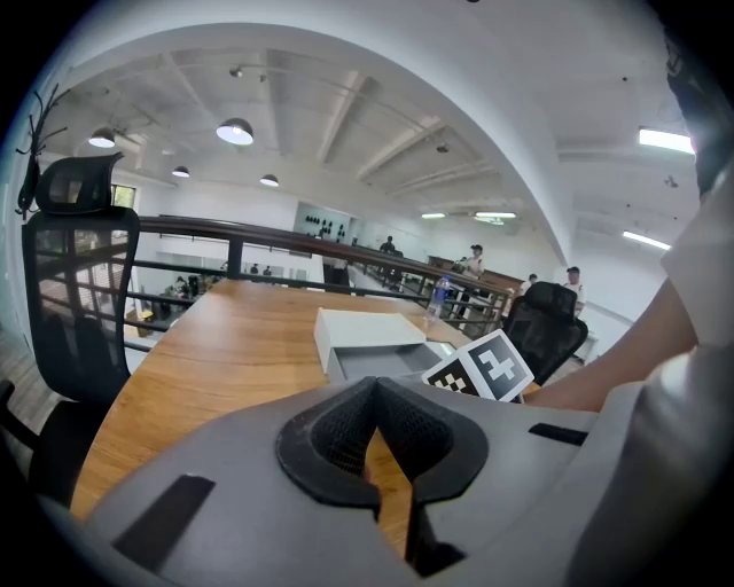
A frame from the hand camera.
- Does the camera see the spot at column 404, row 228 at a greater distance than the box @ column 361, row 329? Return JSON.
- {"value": true}
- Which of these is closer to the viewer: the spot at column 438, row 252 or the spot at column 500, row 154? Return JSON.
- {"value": "spot at column 500, row 154"}
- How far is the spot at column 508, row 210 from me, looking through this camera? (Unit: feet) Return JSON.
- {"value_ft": 12.8}
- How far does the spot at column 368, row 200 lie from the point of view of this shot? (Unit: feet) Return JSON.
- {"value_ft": 20.6}
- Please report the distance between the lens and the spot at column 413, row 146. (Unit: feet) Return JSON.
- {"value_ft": 10.7}
